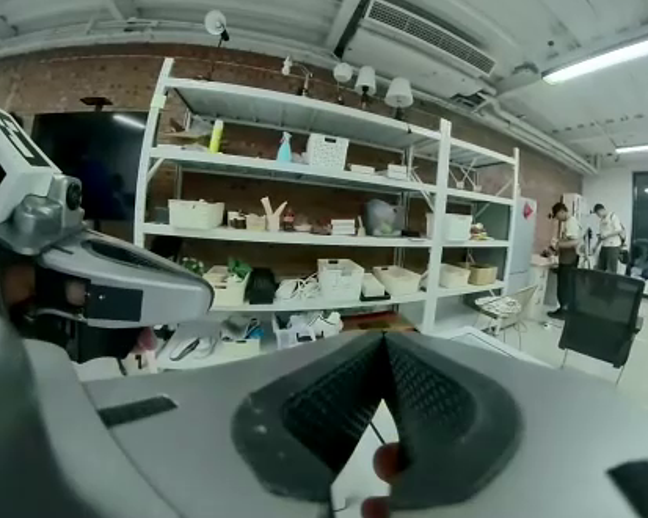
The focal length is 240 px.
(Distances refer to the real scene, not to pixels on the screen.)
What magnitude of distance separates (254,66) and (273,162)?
4.024 ft

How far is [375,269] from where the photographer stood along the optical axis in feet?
6.44

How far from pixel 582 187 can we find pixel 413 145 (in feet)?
15.67

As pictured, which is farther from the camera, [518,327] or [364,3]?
[518,327]

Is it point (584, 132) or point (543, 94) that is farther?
point (584, 132)

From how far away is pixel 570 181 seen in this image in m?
2.88

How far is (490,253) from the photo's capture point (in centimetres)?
219.3

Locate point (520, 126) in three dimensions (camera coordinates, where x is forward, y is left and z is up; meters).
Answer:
(2.002, -2.413, 1.628)

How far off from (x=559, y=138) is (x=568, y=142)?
190 millimetres

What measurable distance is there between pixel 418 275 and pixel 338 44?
2.21 meters

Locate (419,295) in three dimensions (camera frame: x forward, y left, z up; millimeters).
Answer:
(1756, -732, -307)

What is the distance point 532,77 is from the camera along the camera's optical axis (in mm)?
1312

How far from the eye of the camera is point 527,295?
1611 mm

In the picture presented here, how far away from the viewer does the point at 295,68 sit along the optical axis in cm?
178.7

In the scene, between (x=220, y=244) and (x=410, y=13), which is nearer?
(x=410, y=13)

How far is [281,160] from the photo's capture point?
1.38 meters

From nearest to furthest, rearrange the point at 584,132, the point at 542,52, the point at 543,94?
the point at 542,52, the point at 543,94, the point at 584,132

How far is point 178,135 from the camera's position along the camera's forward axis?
1.31 m

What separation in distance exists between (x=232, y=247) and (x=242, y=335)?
764 millimetres

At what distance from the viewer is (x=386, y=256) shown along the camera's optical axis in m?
2.33

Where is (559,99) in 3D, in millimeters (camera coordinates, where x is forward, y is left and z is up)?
(1568, -2838, 1915)

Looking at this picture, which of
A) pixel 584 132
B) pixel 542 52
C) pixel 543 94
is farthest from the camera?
pixel 584 132

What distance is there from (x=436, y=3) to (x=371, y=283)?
227.7 cm
